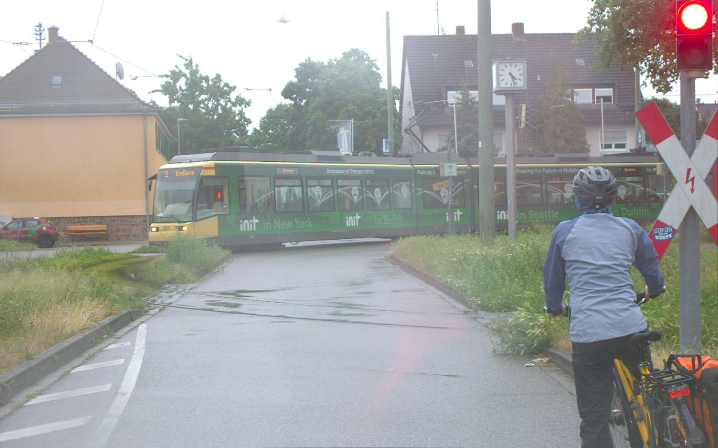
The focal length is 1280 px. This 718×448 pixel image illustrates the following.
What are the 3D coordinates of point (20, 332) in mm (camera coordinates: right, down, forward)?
(-3335, 1113, 12709)

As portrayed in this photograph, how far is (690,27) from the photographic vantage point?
3705 centimetres

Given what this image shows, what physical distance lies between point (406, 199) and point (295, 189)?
6772 mm

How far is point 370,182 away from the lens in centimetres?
4727

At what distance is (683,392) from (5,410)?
5.25 meters

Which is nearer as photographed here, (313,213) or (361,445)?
(361,445)

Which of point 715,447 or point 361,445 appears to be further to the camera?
point 361,445

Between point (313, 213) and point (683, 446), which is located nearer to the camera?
point (683, 446)

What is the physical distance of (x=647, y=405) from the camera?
5.83 metres

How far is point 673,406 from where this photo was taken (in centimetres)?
539

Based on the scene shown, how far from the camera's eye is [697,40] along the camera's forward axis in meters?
37.7

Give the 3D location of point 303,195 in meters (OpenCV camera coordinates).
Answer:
(-1.84, -0.83, 43.94)

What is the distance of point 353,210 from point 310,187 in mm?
2635

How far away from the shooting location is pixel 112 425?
876 cm

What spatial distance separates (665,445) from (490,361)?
6.23m

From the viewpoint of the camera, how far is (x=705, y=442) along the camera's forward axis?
17.5 ft

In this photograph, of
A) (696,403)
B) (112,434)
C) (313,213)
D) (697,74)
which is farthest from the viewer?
(313,213)

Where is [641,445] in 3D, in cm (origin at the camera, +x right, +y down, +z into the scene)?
(139, 110, 627)

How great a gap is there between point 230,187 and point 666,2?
15.8 metres

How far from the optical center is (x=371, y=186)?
47.2 meters

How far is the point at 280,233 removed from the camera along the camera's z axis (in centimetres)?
4299

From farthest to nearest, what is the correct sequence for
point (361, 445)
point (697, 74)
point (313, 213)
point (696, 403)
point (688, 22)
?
point (313, 213), point (697, 74), point (688, 22), point (361, 445), point (696, 403)

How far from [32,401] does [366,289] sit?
13.4 metres
